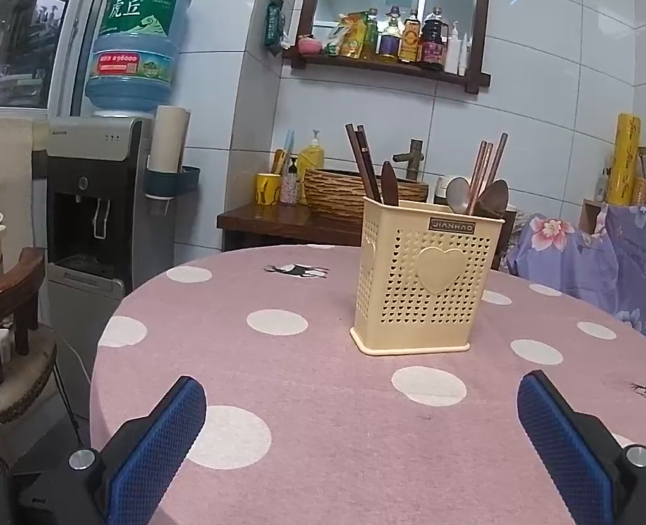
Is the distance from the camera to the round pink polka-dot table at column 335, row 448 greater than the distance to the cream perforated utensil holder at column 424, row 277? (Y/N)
N
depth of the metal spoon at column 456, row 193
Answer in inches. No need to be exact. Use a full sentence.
The metal spoon at column 456, row 193 is at a depth of 16 in.
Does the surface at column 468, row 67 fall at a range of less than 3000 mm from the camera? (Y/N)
Y
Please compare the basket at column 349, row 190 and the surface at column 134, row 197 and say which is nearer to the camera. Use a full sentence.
In the depth comparison of the basket at column 349, row 190 and the surface at column 134, row 197, the closer one is the surface at column 134, row 197.
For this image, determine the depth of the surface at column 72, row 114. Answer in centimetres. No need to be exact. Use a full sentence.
The distance from the camera to the surface at column 72, row 114 is 96 cm.
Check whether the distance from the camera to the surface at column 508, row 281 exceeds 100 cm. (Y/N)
N
